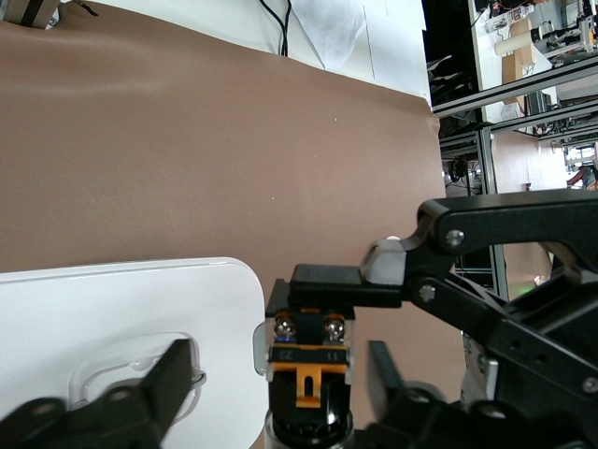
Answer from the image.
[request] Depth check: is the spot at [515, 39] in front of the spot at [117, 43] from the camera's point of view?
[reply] no
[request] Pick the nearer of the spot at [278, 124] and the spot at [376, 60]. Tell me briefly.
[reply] The spot at [278, 124] is nearer the lens.
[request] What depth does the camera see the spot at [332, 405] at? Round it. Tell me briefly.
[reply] Depth: 6 inches.
